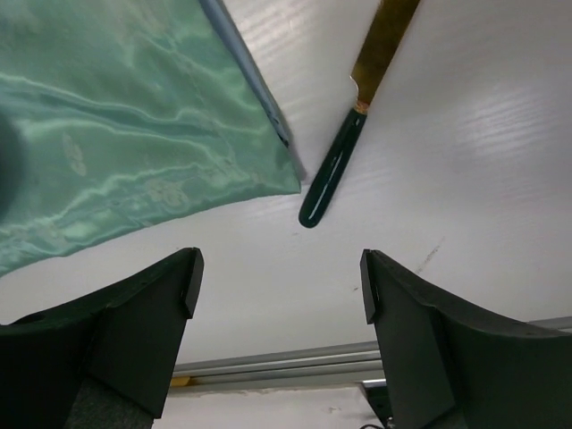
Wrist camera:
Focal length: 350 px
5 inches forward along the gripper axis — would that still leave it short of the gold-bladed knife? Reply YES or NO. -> NO
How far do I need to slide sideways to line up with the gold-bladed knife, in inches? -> right by 2.0
